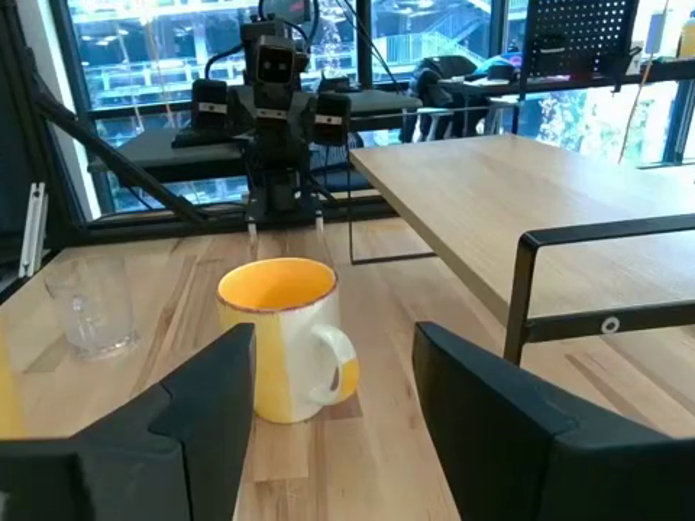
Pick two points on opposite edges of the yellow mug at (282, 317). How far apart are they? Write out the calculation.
Physical span ≈ 12.1 cm
Edges: (269, 260), (307, 417)
Span in pixels = √((307 − 269)² + (417 − 260)²) = 162 px
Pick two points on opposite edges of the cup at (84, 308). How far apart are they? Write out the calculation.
Physical span ≈ 6.5 cm
Edges: (57, 313), (129, 301)
Span in pixels = √((129 − 57)² + (313 − 301)²) = 73 px
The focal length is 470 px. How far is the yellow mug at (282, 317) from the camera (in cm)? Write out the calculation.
Depth = focal length × physical span ÷ span in pixels = 470 × 12.1 ÷ 162 = 35.1 cm
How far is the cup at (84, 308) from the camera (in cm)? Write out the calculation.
Depth = focal length × physical span ÷ span in pixels = 470 × 6.5 ÷ 73 = 41.8 cm
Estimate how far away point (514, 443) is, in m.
0.066
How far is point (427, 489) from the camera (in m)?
0.281
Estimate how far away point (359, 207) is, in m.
0.789
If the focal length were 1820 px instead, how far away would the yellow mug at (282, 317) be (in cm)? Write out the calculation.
Depth = focal length × physical span ÷ span in pixels = 1820 × 12.1 ÷ 162 = 135.9 cm
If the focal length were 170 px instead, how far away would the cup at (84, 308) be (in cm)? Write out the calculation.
Depth = focal length × physical span ÷ span in pixels = 170 × 6.5 ÷ 73 = 15.1 cm
